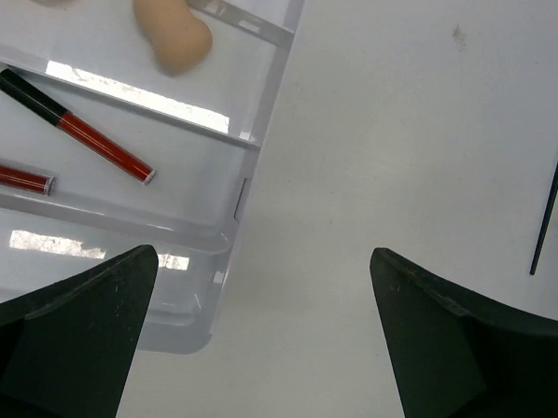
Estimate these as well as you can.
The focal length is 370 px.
- How far from the camera would you say the surface at x=512, y=340 is, in m? Just the number.
= 0.061
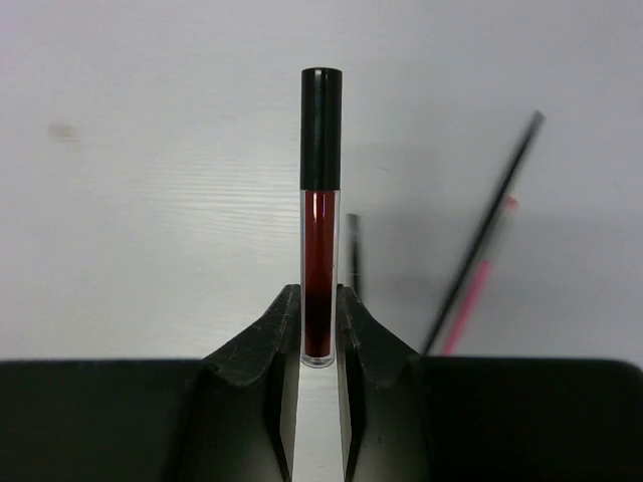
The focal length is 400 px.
- How far from the camera would you say the surface at x=406, y=38 is, in m? Just the number.
= 0.224
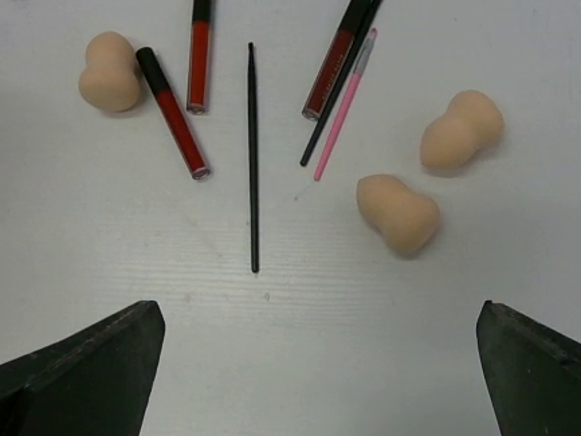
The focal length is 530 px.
- How far from the camera would you say the surface at x=240, y=407 is, in m? Just the number.
= 0.325
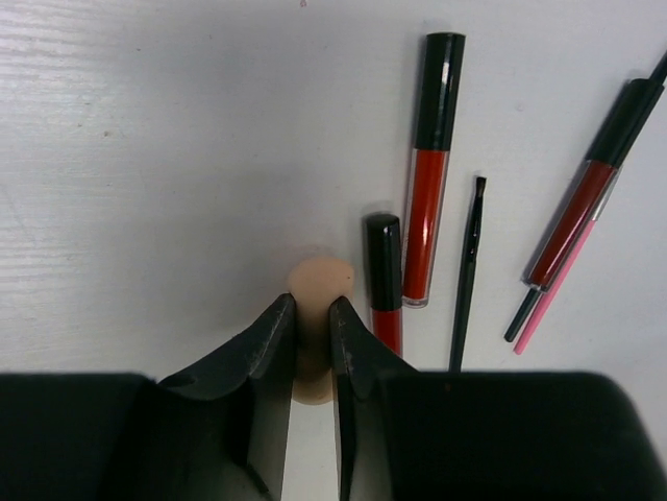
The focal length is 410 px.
- How far from the camera would you say the surface at x=266, y=169 is, in m? Just the number.
= 0.136
